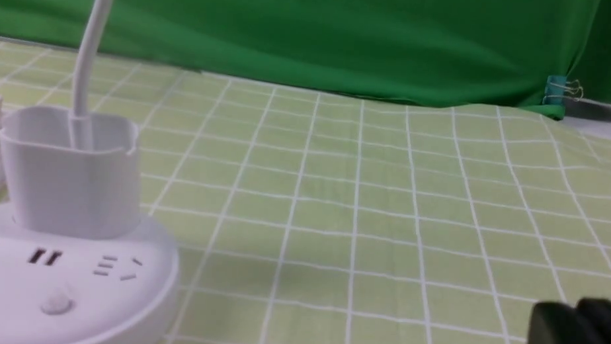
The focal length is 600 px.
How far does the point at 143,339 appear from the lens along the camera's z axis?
309 mm

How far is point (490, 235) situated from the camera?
44.4 centimetres

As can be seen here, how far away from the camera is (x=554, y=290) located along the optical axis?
39.3 centimetres

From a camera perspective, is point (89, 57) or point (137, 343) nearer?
point (137, 343)

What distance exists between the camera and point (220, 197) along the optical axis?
0.45 m

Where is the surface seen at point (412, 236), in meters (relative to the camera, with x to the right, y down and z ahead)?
(0.078, 0.047, 0.432)

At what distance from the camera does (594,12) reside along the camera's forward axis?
59.1 cm

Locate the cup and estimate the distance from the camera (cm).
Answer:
[71, 171], 32.3 cm

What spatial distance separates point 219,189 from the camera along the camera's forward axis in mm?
462

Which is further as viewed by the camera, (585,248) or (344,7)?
(344,7)

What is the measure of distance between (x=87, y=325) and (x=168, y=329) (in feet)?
0.17

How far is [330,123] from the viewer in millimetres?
584

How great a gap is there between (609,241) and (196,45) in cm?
43.8

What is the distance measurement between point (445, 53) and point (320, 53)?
0.429 ft

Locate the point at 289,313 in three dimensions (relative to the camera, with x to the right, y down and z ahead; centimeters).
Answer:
(-0.9, 8.3, 35.0)

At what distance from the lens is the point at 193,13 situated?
63.3 centimetres

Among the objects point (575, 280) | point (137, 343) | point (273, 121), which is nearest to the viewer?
point (137, 343)

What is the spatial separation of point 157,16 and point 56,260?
0.37 metres
